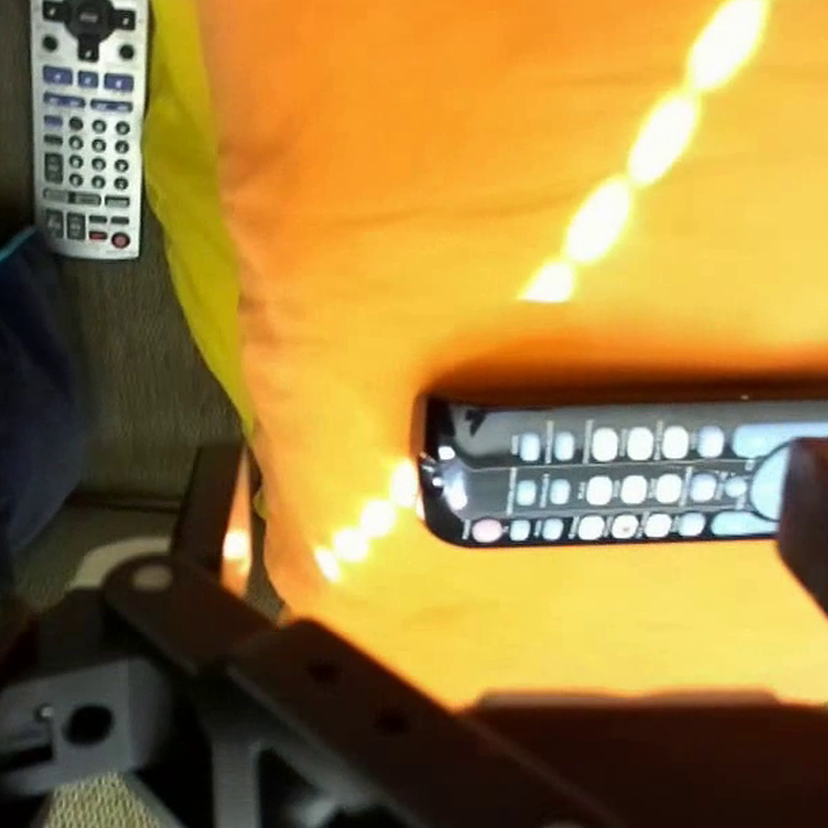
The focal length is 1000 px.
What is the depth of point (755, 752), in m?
0.09
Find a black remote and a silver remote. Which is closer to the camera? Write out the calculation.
Black remote: pixel (622, 447), depth ~ 26.5 cm
Silver remote: pixel (87, 120), depth ~ 43.7 cm
Depths: 26.5 < 43.7
Closer to the camera: black remote
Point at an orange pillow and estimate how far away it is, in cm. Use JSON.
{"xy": [407, 120], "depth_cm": 25.5}
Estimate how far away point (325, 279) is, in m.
0.28
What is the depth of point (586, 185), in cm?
25.2
